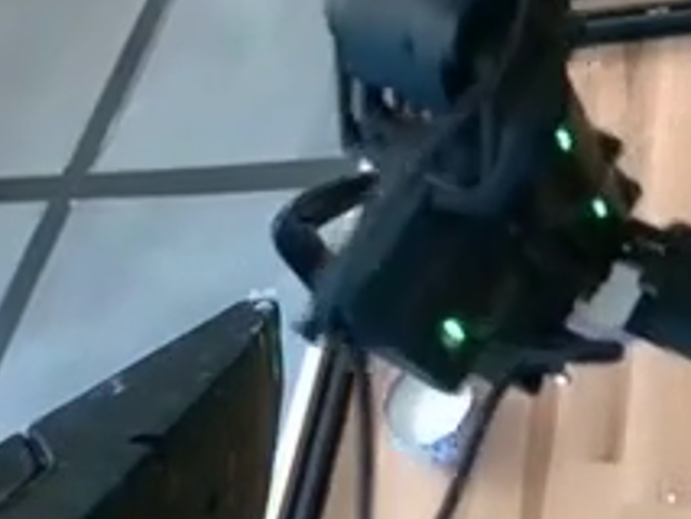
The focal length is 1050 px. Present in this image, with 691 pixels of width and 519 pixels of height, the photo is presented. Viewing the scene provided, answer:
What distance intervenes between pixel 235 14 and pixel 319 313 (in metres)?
2.339

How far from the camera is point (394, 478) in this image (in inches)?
26.09

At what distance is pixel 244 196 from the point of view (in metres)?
2.226

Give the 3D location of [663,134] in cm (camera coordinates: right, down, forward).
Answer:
(22.5, -8.8, 72.0)

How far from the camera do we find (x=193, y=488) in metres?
0.076

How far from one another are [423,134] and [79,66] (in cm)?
255.4

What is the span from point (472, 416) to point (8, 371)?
1.765 m

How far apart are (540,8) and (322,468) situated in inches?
16.01

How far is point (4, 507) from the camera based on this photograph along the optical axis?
2.73 inches

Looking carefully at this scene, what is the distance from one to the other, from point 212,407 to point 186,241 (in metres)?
2.160

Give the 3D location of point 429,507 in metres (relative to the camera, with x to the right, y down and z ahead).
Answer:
(0.053, 0.149, 0.642)

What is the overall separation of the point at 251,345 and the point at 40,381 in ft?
7.105

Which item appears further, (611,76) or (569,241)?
(611,76)

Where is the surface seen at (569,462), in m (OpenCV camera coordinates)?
(0.133, 0.119, 0.619)

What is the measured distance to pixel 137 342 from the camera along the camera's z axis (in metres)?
2.111

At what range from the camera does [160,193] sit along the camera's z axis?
2.350m

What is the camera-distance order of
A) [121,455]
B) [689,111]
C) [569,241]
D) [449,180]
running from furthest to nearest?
[689,111]
[569,241]
[449,180]
[121,455]

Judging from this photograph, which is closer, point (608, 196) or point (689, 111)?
point (608, 196)

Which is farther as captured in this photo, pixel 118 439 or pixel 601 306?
pixel 601 306

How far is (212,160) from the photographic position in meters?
2.339

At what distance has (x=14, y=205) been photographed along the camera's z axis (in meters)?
2.549

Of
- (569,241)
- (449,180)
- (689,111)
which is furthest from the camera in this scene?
(689,111)

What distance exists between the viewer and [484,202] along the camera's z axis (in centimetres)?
36.8
